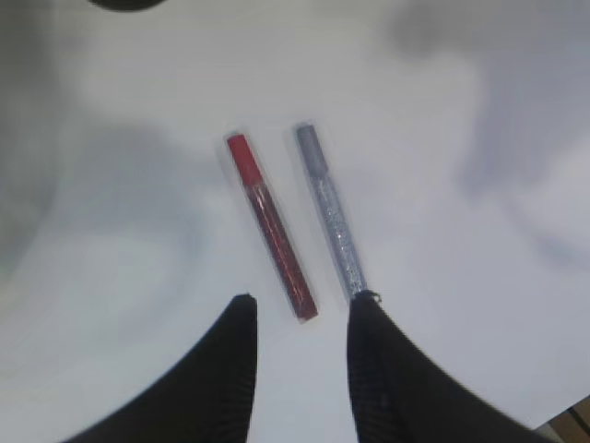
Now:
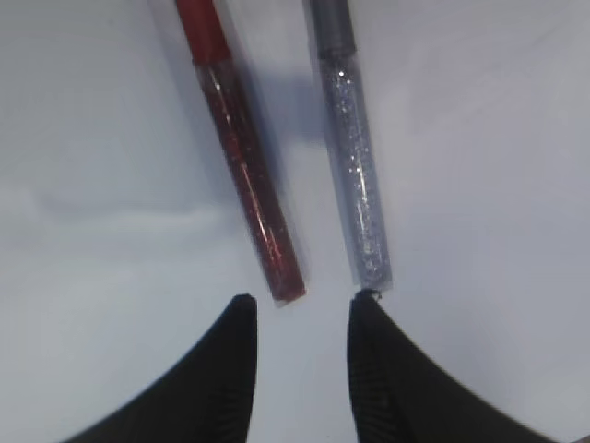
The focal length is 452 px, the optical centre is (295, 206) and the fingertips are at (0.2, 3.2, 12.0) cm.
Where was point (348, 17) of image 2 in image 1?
[322, 154]
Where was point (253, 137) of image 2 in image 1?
[277, 218]
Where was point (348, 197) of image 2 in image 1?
[336, 250]
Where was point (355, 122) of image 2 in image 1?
[333, 205]
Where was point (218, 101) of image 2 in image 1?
[257, 202]
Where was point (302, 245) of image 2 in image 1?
[312, 283]
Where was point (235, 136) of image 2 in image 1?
[267, 218]
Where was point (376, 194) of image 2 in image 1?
[352, 244]
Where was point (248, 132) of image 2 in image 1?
[274, 215]
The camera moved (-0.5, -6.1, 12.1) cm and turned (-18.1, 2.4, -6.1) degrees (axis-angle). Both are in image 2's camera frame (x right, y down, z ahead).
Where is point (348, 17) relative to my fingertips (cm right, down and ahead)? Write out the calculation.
Same point in image 1: (322, 154)
Lens distortion: small, but there's too little parallax to triangulate reliably
Depth ≈ 15.5 cm
Right of the camera = (x - centre x) · depth / focal length = (348 - 295) · 15.5 / 452 = 1.8 cm
Down from the camera = (y - centre y) · depth / focal length = (17 - 206) · 15.5 / 452 = -6.5 cm
Offset = (right, down, depth) - fingertips = (1.8, -6.5, 15.5) - (0.2, 3.2, 12.0) = (1.6, -9.7, 3.5) cm
Between the fingers? no
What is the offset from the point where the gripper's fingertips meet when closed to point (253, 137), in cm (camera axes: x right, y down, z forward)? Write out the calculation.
Same point in image 1: (277, 218)
Lens distortion: small
Corrected for the turn = (277, 218) rotated by (18.1, -2.4, 6.1) degrees = (263, 68)
Disparity in y = 68 - 137 = -69 px
Pixels from centre = 68 - 206 = -138 px
Depth = (focal length · move down - pixels from centre · move ahead) / disparity = (452 · (-6.1) - (-138) · 12.1) / (-69) = (-2757.2 - (-1669.8)) / (-69) = -1087.4 / (-69) = 15.8 cm
Right of the camera = (x - centre x) · depth / focal length = (253 - 295) · 15.8 / 452 = -1.5 cm
Down from the camera = (y - centre y) · depth / focal length = (137 - 206) · 15.8 / 452 = -2.4 cm
Offset = (right, down, depth) - fingertips = (-1.5, -2.4, 15.8) - (0.2, 3.2, 12.0) = (-1.7, -5.6, 3.8) cm
Between the fingers? no
